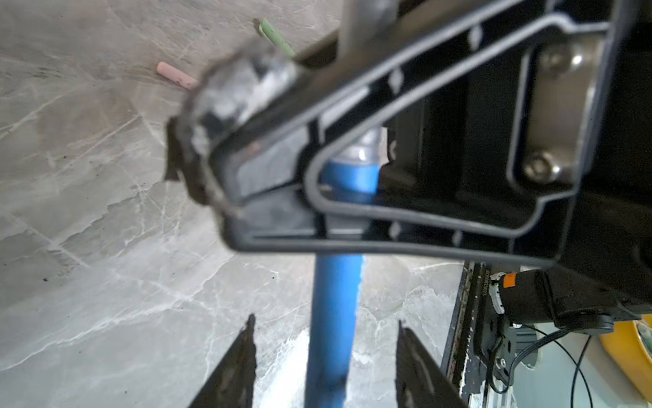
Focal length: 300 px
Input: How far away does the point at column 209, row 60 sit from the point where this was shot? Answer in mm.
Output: 291 millimetres
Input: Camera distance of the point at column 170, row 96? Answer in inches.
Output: 10.1 inches
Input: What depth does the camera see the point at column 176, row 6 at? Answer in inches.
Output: 11.3 inches
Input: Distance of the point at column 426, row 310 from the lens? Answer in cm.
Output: 36.8 centimetres
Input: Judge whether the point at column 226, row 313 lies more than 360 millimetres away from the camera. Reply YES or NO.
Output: NO
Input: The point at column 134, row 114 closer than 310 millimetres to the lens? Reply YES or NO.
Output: YES
